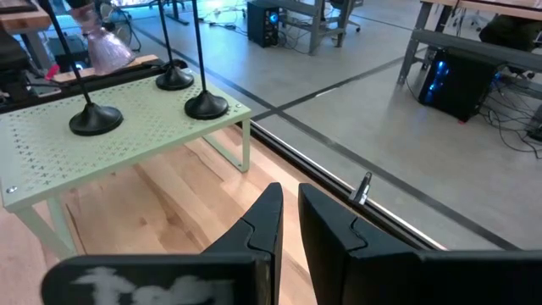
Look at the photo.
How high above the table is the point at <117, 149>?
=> 13.7 centimetres
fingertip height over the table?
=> 28.5 centimetres
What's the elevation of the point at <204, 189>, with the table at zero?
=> 0.0 centimetres
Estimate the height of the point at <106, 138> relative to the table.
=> 13.7 centimetres
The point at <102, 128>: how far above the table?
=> 14.5 centimetres
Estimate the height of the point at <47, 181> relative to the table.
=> 13.8 centimetres
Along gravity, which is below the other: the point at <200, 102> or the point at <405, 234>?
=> the point at <405, 234>
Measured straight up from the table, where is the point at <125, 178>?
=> 0.0 centimetres
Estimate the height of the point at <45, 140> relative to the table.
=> 13.7 centimetres
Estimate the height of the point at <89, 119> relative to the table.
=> 15.2 centimetres
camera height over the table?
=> 36.9 centimetres
